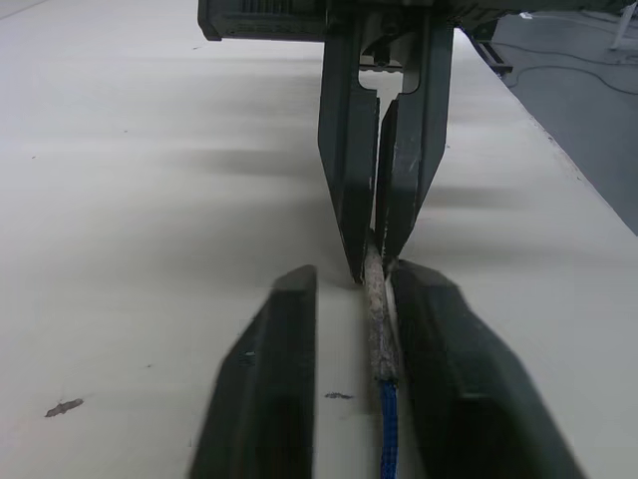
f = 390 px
Quick one: depth of the spot at <370, 328>? [cm] Answer in a sentence.
Measured from the camera, the spot at <370, 328> is 9.6 centimetres away.
Need depth of the spot at <422, 289> from the camera. [cm] Answer in a sentence.
In camera coordinates, the spot at <422, 289> has a depth of 7.9 centimetres.
Give me the range from the camera to the spot at <348, 327>. [cm] Tell me briefly.
The camera depth at the spot at <348, 327> is 10.2 centimetres.
Can you tell if the spot at <338, 130> is more than 5 centimetres away from the camera? (Y/N)
Y.
